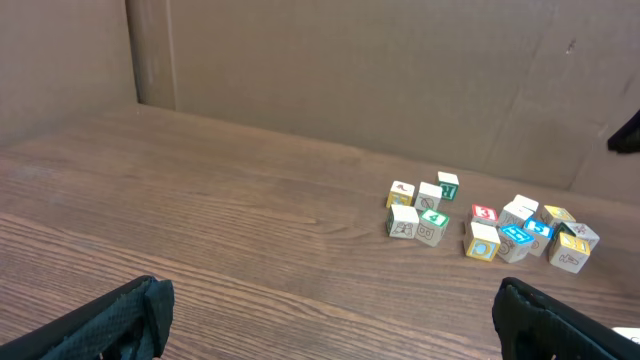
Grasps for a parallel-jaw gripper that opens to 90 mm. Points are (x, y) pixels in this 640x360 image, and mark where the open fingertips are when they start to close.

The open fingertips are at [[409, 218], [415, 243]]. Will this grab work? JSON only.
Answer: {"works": true}

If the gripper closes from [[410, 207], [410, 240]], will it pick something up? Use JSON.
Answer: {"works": false, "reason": "blocked"}

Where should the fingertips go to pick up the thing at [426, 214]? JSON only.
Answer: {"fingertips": [[386, 210], [393, 244]]}

